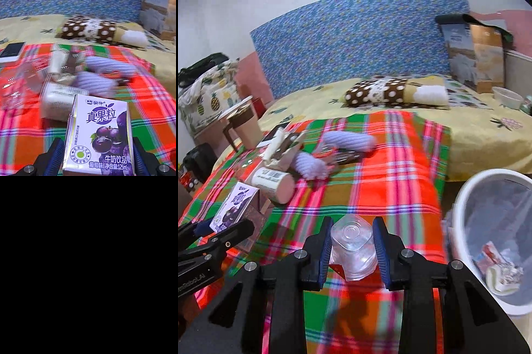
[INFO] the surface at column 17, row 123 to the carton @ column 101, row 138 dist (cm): 15.2
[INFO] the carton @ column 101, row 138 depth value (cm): 10.1
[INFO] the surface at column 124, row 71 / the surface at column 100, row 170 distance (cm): 25.0
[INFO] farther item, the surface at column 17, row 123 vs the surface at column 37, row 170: surface at column 17, row 123
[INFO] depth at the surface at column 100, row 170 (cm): 8.3
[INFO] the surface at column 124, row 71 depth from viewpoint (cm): 30.5
